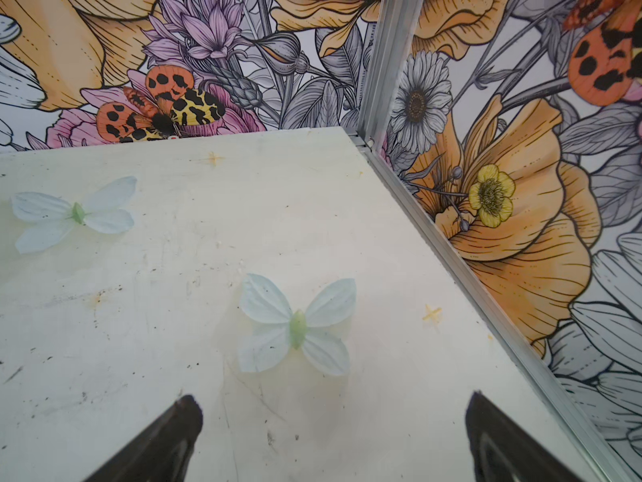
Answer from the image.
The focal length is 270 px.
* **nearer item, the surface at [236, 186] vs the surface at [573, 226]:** The surface at [573, 226]
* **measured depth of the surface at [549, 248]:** 252 millimetres
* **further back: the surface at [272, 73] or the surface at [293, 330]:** The surface at [272, 73]
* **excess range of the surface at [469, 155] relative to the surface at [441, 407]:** 119 millimetres
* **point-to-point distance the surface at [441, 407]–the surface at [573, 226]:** 187 millimetres
